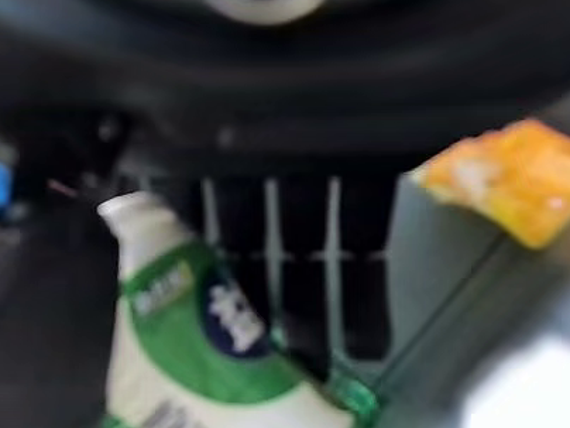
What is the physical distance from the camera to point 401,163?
3.08 inches

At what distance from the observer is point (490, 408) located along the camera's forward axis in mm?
92

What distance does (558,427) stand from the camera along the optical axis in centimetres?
7.4

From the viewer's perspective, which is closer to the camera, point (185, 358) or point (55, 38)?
point (55, 38)

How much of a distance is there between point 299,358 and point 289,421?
2.9 cm

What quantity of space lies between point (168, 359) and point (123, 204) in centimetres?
3.2

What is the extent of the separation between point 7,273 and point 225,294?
0.158ft

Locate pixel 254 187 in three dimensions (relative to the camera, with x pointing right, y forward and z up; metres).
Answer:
(-0.008, 0.112, 0.007)

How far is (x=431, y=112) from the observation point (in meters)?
0.058

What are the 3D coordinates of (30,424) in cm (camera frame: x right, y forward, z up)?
(-3.6, 5.7, -3.0)

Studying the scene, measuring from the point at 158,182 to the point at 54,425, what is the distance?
2.34 inches

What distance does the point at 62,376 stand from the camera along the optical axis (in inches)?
2.33

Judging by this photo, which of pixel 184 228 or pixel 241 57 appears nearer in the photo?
pixel 241 57

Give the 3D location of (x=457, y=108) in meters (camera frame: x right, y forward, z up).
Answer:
(0.023, 0.058, 0.014)

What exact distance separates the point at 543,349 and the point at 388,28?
78mm

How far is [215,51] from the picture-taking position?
5.2 cm

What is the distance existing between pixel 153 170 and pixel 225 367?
1.63 inches

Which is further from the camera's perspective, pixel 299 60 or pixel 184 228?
pixel 184 228

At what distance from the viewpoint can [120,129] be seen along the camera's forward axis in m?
0.060

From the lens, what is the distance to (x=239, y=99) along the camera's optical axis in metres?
0.055

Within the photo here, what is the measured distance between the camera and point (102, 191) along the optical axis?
6.6 cm
